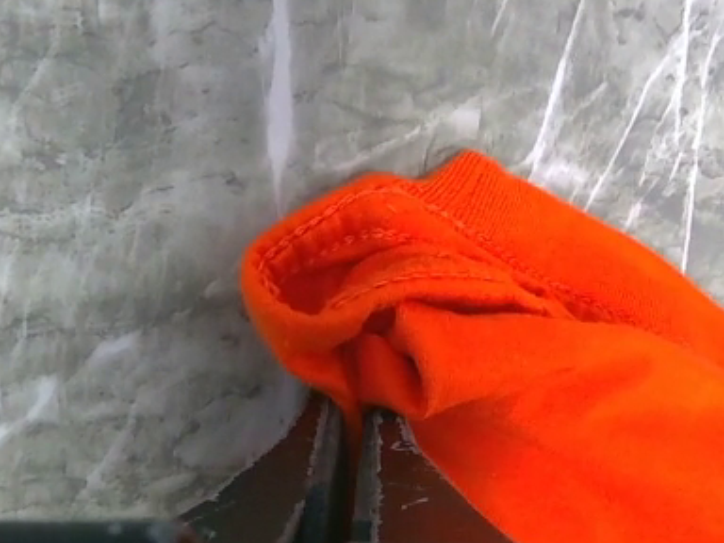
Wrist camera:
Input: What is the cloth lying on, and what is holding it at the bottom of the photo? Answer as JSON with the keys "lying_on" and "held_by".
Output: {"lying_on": "grey marbled surface", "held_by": "gripper jaws"}
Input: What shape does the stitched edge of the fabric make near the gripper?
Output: A curved, folded loop
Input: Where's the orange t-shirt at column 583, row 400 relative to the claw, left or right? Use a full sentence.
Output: Relative to my fingers, the orange t-shirt at column 583, row 400 is on my right.
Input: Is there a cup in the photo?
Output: No, there isn't.
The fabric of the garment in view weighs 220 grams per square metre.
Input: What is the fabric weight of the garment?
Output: The garment's fabric weighs 220 grams per square metre.
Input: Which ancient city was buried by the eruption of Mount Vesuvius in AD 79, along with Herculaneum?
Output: Pompeii
